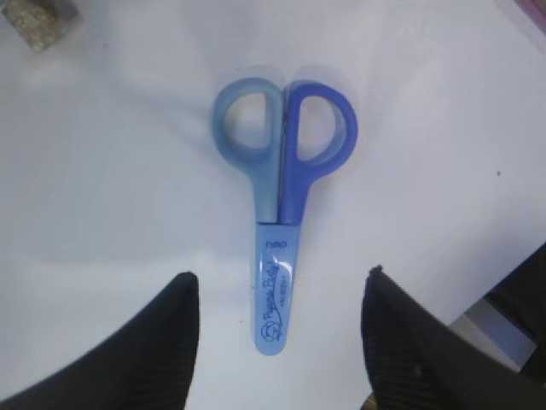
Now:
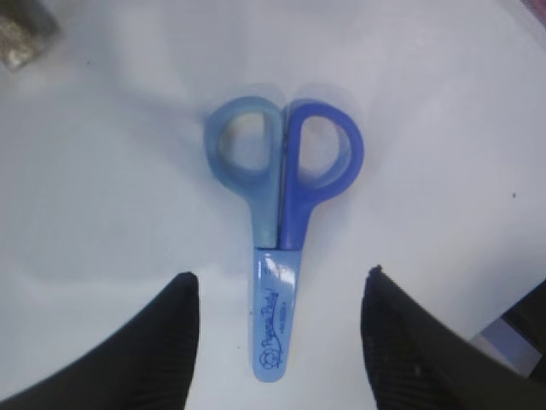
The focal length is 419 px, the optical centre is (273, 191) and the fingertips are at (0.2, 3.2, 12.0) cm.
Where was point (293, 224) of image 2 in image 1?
[293, 199]
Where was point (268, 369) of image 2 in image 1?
[269, 341]
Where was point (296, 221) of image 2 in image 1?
[295, 197]
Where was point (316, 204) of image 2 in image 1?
[314, 180]
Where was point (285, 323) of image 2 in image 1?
[285, 296]
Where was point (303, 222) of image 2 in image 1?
[302, 197]
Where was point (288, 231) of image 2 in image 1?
[288, 206]
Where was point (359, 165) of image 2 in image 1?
[353, 143]
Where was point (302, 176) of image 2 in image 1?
[301, 154]
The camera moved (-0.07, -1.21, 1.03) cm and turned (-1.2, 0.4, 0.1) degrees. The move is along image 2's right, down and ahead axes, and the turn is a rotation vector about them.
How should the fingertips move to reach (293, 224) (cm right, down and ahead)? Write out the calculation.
Match in image 1: (293, 199)
Lens distortion: small
Corrected for the turn = (293, 199) rotated by (1.2, -0.4, -0.1) degrees = (290, 190)
Parallax in y = 190 - 224 = -34 px
Pixels from centre = 190 - 191 = -1 px
Depth = (focal length × move down - pixels from centre × move ahead) / parallax = (419 × (-1.21) - (-1) × 1.03) / (-34) = (-506.99 - (-1.03)) / (-34) = -505.96 / (-34) = 14.9 cm
Right of the camera = (x - centre x) × depth / focal length = (293 - 273) × 14.9 / 419 = 0.7 cm
Down from the camera = (y - centre y) × depth / focal length = (224 - 191) × 14.9 / 419 = 1.2 cm
Offset = (right, down, depth) - fingertips = (0.7, 1.2, 14.9) - (0.2, 3.2, 12.0) = (0.5, -2.0, 2.9) cm
Between the fingers? no
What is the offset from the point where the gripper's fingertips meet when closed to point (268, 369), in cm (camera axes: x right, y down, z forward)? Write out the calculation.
Match in image 1: (269, 341)
Lens distortion: small
Corrected for the turn = (269, 341) rotated by (1.2, -0.4, -0.1) degrees = (266, 331)
Parallax in y = 331 - 369 = -38 px
Pixels from centre = 331 - 191 = 140 px
Depth = (focal length × move down - pixels from centre × move ahead) / parallax = (419 × (-1.21) - 140 × 1.03) / (-38) = (-506.99 - 144.2) / (-38) = -651.19 / (-38) = 17.1 cm
Right of the camera = (x - centre x) × depth / focal length = (268 - 273) × 17.1 / 419 = -0.2 cm
Down from the camera = (y - centre y) × depth / focal length = (369 - 191) × 17.1 / 419 = 7.3 cm
Offset = (right, down, depth) - fingertips = (-0.2, 7.3, 17.1) - (0.2, 3.2, 12.0) = (-0.4, 4.1, 5.1) cm
Between the fingers? no
